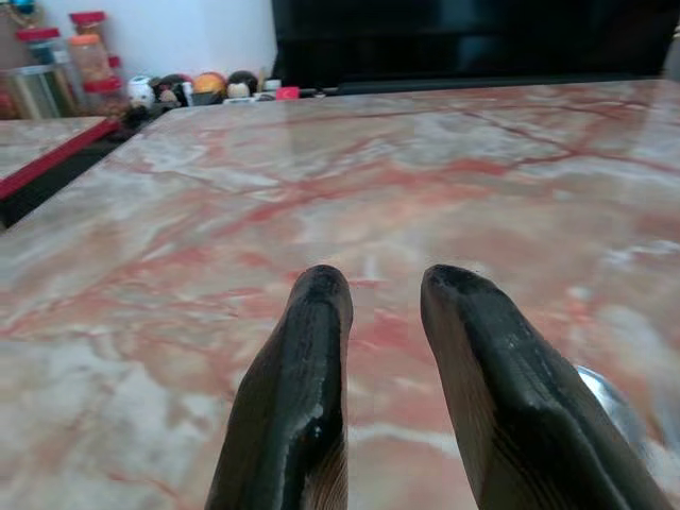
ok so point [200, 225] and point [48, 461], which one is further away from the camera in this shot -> point [200, 225]
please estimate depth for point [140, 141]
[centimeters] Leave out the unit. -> 63.3
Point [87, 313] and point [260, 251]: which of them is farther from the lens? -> point [260, 251]
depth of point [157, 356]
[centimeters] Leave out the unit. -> 25.2
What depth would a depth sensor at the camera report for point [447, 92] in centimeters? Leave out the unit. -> 79.0
